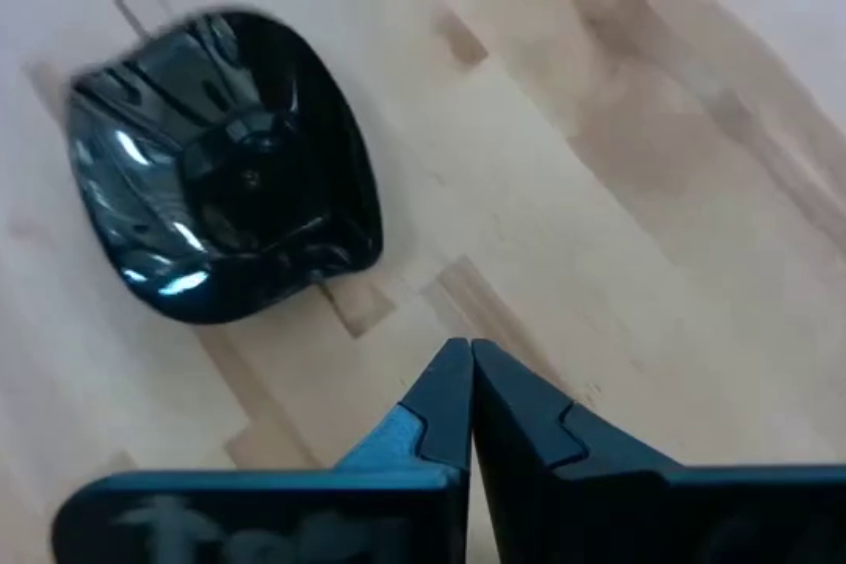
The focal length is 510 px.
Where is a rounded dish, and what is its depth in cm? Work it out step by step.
Location: (223, 165)
Edges: (89, 217), (351, 113)
Apparent size = √((351 − 89)² + (217 − 113)²) = 282 px
Physical size ≈ 7.9 cm
Distance = focal length × physical size / apparent size = 510 × 7.9 / 282 = 14.3 cm
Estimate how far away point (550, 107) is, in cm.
15.3
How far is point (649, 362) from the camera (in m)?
0.144
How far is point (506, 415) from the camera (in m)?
0.076
